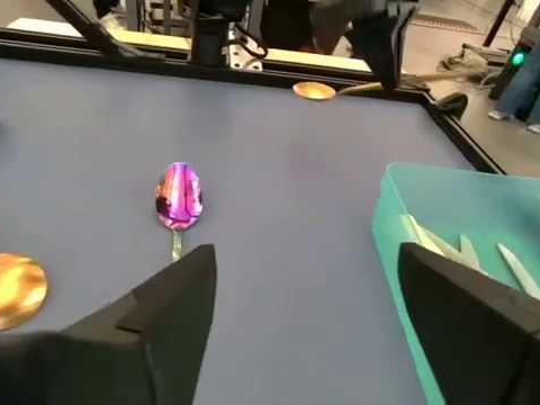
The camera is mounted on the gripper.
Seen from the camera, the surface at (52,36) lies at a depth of 56.9 cm.
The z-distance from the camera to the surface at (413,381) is 24.8 cm.
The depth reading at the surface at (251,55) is 60.8 cm.
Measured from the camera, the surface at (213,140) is 44.3 cm away.
